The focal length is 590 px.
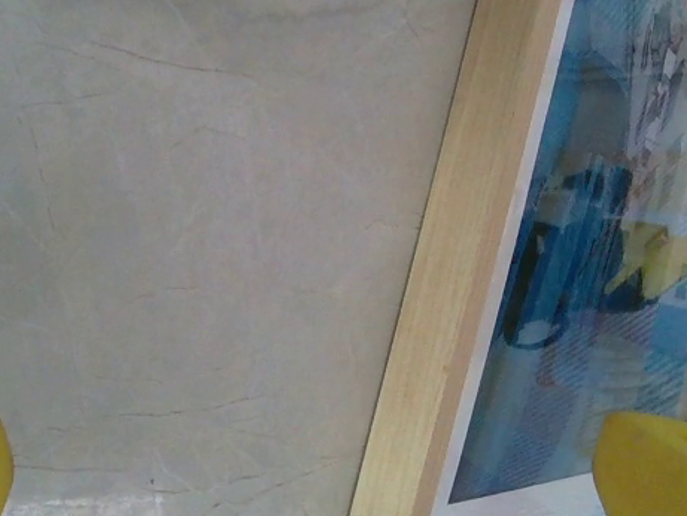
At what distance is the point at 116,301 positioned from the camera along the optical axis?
0.139 m

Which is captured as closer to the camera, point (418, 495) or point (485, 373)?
point (418, 495)

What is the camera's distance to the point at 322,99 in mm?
165

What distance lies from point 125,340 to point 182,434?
34 mm

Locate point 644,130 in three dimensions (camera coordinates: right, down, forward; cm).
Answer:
(14.3, -6.1, 28.5)

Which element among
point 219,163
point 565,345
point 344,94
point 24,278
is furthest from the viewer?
point 565,345

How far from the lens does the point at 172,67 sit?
5.29 inches

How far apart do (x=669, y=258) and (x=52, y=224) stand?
32.3 cm

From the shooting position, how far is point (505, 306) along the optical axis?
0.238 meters

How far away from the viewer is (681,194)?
0.329m

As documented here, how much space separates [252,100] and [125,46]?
0.117 ft

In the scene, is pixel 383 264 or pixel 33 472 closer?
pixel 33 472

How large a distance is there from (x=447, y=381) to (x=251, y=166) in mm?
98

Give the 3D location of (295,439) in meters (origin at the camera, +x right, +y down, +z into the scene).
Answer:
(-0.015, 0.057, 0.188)

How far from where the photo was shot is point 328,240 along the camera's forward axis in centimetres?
17.8

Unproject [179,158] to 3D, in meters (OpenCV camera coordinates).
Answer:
(-0.041, -0.025, 0.141)

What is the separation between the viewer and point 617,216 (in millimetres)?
284

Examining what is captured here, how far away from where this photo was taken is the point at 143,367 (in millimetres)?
147

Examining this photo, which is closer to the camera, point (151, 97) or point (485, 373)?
point (151, 97)

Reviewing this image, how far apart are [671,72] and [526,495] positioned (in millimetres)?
216

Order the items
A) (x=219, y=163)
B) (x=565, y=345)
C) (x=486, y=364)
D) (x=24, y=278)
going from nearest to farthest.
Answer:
(x=24, y=278) → (x=219, y=163) → (x=486, y=364) → (x=565, y=345)

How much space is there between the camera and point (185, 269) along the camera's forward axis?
0.488 ft

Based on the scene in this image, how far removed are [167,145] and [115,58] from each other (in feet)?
0.076
